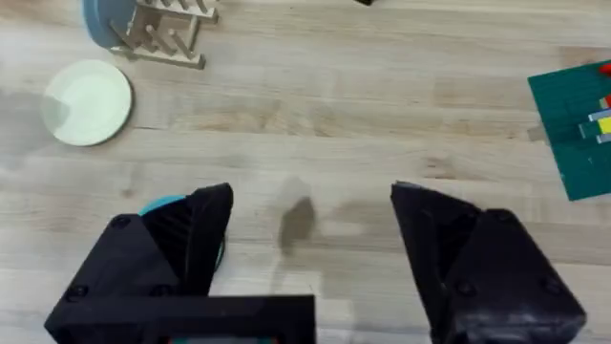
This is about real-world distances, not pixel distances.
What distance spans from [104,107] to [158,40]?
120 mm

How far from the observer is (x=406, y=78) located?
1.465 ft

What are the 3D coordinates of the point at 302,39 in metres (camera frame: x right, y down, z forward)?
(-0.010, -0.168, 0.461)

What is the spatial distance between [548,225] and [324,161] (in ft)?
0.90

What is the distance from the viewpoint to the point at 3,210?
1.416 ft

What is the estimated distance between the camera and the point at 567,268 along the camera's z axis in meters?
0.40

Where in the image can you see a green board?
(578, 134)

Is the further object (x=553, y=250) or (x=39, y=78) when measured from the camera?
(x=39, y=78)

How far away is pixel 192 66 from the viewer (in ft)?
1.48

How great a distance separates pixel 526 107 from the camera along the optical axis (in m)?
0.43

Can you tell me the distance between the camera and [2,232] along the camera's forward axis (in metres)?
0.43

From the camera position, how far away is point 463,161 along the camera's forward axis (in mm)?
425

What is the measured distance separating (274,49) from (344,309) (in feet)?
1.10

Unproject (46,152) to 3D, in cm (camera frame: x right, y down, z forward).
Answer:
(-33.5, -1.9, 44.4)

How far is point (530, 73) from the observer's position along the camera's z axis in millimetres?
443

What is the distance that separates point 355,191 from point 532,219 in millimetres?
209

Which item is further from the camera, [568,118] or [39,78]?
[39,78]

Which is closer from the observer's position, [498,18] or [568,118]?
[568,118]
